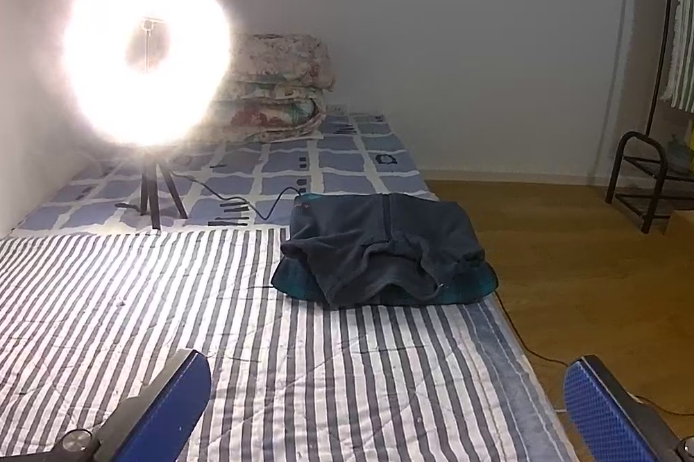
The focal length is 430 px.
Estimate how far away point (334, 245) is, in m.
0.592
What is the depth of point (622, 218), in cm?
184.0
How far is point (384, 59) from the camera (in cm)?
180.5
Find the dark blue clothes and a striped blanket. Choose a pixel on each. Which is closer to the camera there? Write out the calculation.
Dark blue clothes: pixel (384, 252), depth ≈ 58.4 cm
Striped blanket: pixel (312, 439), depth ≈ 38.0 cm
Depths: 38.0 < 58.4
Answer: striped blanket
